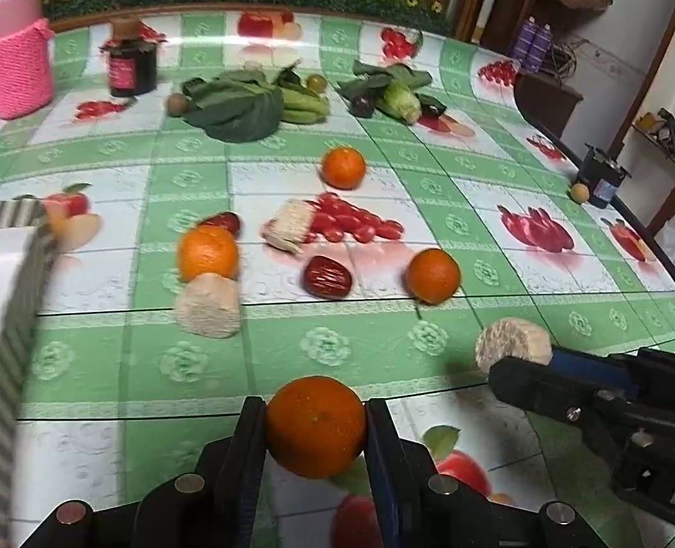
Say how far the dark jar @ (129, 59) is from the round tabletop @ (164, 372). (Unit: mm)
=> roughly 350 millimetres
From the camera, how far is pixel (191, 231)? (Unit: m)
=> Roughly 0.187 metres.
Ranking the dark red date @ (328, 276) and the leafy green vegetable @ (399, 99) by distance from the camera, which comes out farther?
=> The leafy green vegetable, by depth.
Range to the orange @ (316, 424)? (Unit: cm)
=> Maybe 10.0 centimetres.
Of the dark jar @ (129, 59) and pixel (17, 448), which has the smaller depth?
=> Should be pixel (17, 448).
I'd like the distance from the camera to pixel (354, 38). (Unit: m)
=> 0.516 metres.
